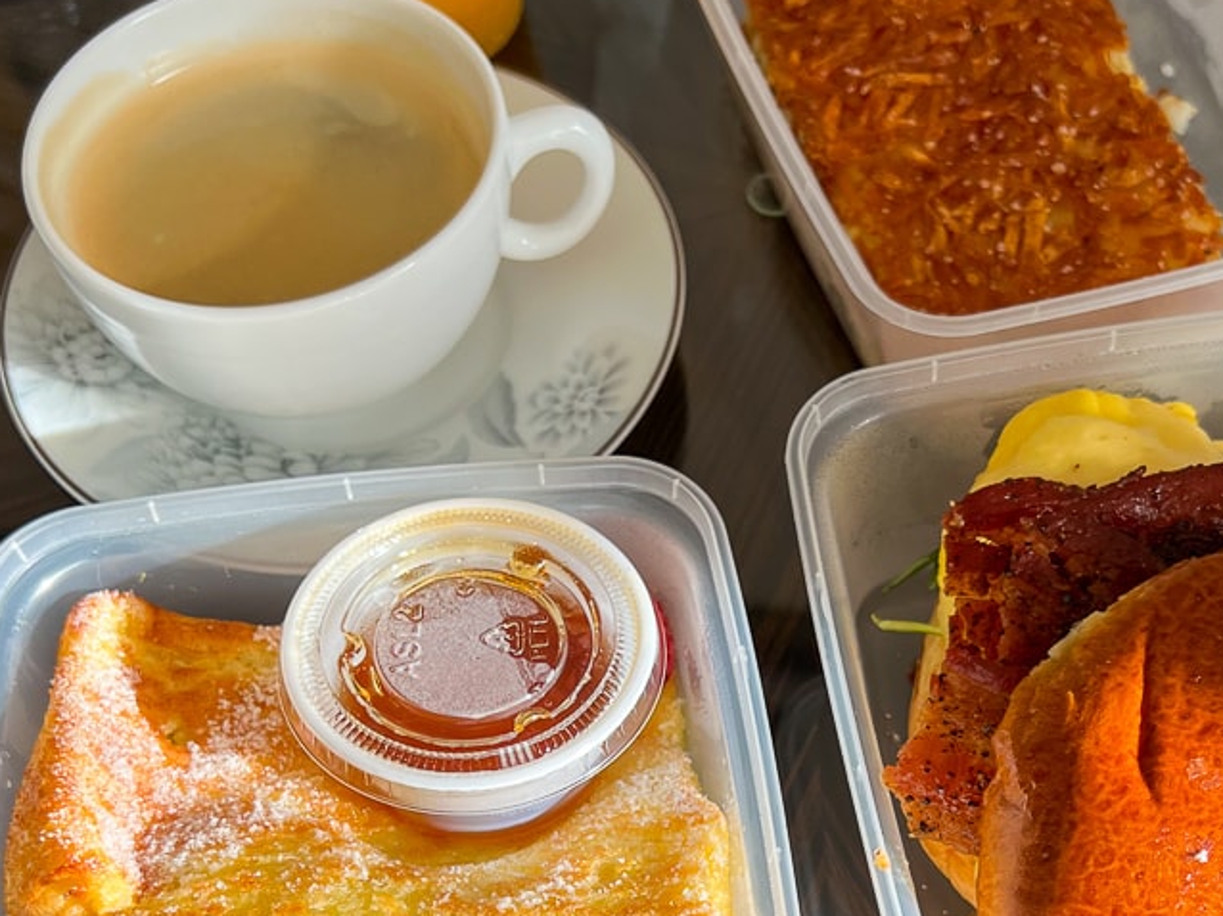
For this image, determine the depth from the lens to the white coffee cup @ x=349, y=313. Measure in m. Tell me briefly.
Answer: The depth of the white coffee cup @ x=349, y=313 is 0.360 metres.
